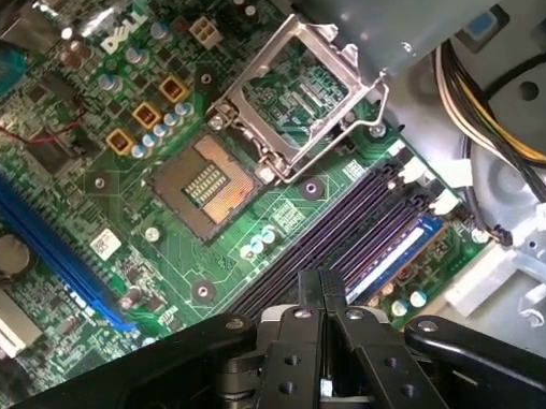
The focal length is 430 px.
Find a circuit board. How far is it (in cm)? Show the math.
Pixel: (106, 200)
Edge pixels: (29, 68), (241, 289)
Size in pixels = √((241 − 29)² + (289 − 68)²) = 306 px
Physical size ≈ 15.5 cm
Distance from the camera = focal length × physical size / size in pixels = 430 × 15.5 / 306 = 21.8 cm
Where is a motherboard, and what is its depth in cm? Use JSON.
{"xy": [192, 135], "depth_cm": 21.2}
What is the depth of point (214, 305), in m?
0.213
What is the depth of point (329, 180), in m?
0.210
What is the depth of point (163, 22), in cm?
21.1
